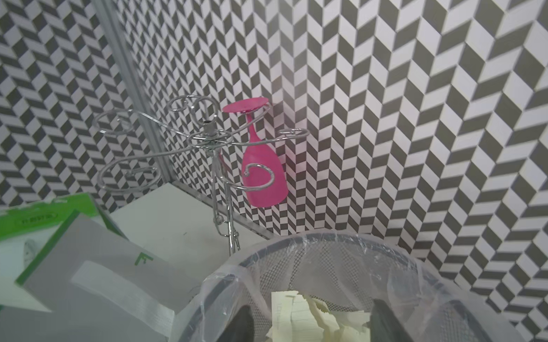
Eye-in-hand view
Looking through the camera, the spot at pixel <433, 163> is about 0.284 m away.
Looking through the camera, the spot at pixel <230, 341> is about 0.070 m away.
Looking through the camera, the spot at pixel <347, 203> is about 0.400 m away.
